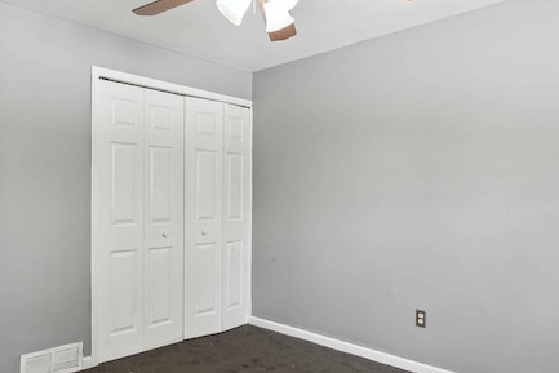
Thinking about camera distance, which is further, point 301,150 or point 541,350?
point 301,150

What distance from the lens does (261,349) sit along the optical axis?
11.0 feet

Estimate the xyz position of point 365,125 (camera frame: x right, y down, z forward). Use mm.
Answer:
(653, -461, 3348)

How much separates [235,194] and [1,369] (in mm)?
2267

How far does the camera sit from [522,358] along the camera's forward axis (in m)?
2.63

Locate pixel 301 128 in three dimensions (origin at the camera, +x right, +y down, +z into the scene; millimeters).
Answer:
(180, -499, 3730)

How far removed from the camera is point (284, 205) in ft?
12.6

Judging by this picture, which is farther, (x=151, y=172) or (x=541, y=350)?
(x=151, y=172)

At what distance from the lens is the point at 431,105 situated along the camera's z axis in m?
3.04

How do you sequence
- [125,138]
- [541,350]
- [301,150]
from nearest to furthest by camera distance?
[541,350] < [125,138] < [301,150]

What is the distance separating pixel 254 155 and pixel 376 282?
1627 millimetres

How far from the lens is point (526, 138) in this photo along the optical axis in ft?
8.78

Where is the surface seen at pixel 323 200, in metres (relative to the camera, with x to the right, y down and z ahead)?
(0.36, 0.12, 3.57)

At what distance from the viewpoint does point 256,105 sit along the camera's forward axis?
13.3 ft

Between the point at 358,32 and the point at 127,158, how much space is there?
193 cm

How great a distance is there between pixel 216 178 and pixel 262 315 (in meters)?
1.37

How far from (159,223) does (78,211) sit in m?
0.67

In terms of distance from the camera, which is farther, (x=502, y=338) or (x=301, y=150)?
(x=301, y=150)

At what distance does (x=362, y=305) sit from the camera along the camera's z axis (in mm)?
3303

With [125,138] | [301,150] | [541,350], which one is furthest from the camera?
[301,150]

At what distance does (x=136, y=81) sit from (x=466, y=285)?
274 cm

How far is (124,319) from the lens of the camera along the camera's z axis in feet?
10.0

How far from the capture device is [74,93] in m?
2.82
